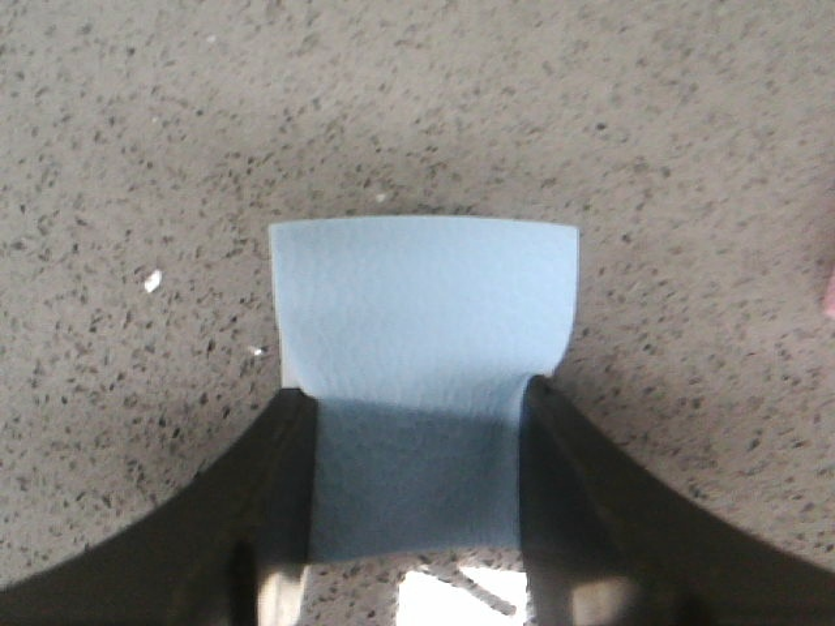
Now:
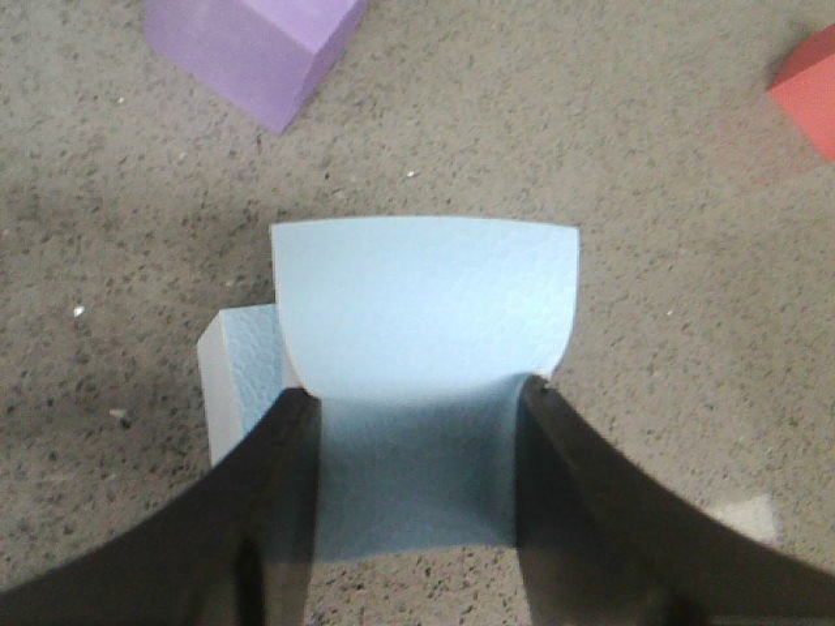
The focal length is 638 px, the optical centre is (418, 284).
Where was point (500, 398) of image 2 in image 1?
moved
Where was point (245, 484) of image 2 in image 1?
on the gripper
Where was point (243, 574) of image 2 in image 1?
on the gripper
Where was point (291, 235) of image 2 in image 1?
moved
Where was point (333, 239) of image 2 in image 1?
moved
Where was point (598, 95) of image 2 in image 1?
out of view
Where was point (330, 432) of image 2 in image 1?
moved
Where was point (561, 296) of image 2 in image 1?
moved
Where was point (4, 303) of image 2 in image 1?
out of view
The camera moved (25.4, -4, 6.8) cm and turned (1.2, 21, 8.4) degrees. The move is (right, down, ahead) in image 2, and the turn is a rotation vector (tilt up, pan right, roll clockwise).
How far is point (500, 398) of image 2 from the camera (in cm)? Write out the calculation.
Same point in image 1: it moved, so can't triangulate
Depth ≈ 11.9 cm
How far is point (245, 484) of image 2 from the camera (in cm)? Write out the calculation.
Same point in image 1: it moves with the camera, so can't triangulate
Depth ≈ 8.3 cm
